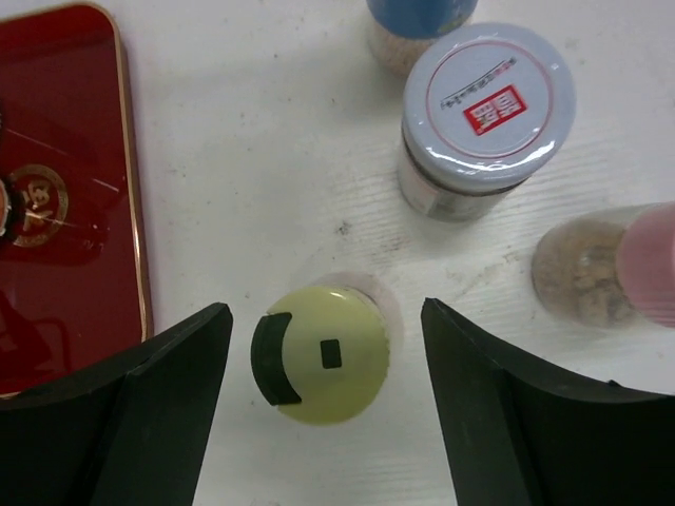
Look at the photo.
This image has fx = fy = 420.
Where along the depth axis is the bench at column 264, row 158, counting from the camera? 26 cm
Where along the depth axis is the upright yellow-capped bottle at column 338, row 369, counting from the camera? 14 cm
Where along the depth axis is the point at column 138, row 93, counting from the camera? 27 cm
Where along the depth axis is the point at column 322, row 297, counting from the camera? 14 cm
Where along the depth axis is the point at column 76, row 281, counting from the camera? 26 cm
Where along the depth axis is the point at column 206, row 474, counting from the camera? 25 cm
